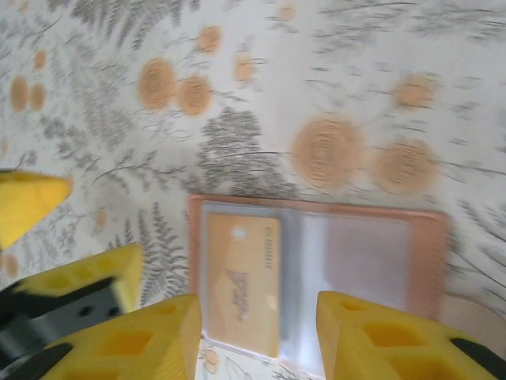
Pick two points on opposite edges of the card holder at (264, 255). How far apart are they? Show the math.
True span ≈ 16.1 cm
Opposite edges: (190, 279), (440, 298)
Span in pixels = sqrt((440 - 190)^2 + (298 - 279)^2) = 251 px
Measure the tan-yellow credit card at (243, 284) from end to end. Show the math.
True span ≈ 9.1 cm
Opposite edges: (243, 216), (243, 348)
Span in pixels = 348 - 216 = 132 px
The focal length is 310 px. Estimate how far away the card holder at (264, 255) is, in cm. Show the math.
Depth = focal length * true span / span in pixels = 310 * 16.1 / 251 = 19.9 cm
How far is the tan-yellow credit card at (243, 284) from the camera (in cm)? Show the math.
Depth = focal length * true span / span in pixels = 310 * 9.1 / 132 = 21.4 cm
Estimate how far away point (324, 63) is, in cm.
17.6
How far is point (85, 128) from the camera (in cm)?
28.7
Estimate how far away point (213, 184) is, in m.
0.22
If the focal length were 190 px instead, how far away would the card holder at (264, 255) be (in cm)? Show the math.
Depth = focal length * true span / span in pixels = 190 * 16.1 / 251 = 12.2 cm
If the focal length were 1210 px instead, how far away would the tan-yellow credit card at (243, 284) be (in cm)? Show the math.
Depth = focal length * true span / span in pixels = 1210 * 9.1 / 132 = 83.4 cm
